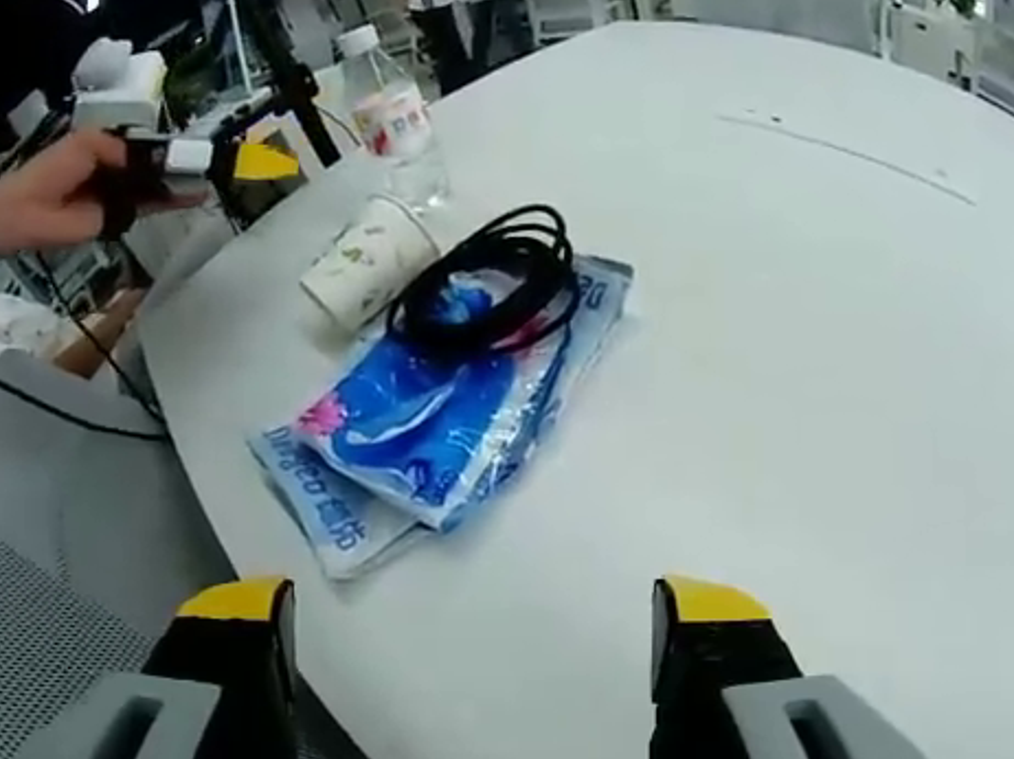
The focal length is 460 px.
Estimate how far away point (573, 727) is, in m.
0.129
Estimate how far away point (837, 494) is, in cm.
14.4
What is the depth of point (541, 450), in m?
0.210
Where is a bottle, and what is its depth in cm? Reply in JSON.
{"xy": [387, 106], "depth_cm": 31.7}
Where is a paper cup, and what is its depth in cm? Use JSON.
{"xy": [387, 246], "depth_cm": 28.5}
